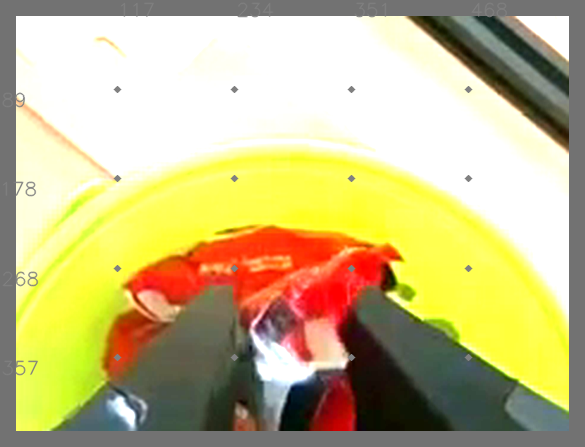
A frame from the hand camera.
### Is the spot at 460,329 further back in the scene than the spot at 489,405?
yes

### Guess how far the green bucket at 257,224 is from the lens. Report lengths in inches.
8.0 inches

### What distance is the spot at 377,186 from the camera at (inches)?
7.4 inches

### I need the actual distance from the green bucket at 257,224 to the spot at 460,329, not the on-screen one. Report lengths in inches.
2.5 inches

